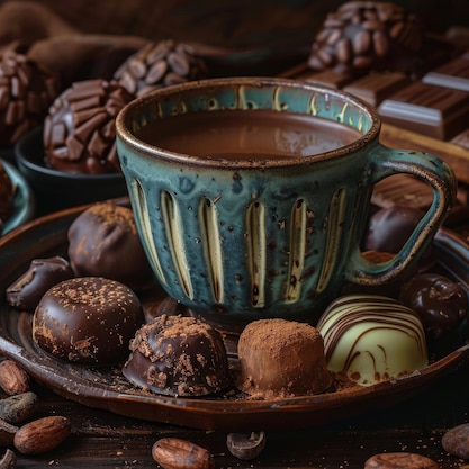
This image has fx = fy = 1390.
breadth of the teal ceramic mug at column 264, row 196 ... 0.10 m
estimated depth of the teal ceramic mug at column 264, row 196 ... 0.41 m
